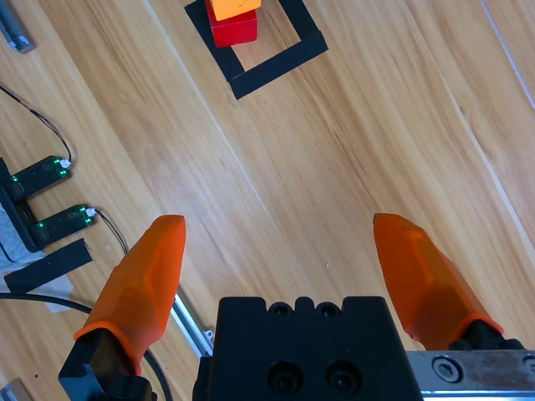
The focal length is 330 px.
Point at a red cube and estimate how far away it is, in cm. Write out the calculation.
Position in the image: (238, 29)
Edges: (210, 24), (256, 16)
Apparent size = √((256 − 210)² + (24 − 16)²) = 47 px
Actual size ≈ 3.9 cm
Depth = focal length × actual size ÷ apparent size = 330 × 3.9 ÷ 47 = 27.4 cm
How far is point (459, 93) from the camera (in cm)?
32.3
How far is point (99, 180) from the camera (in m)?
0.321
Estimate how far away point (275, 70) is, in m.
0.318
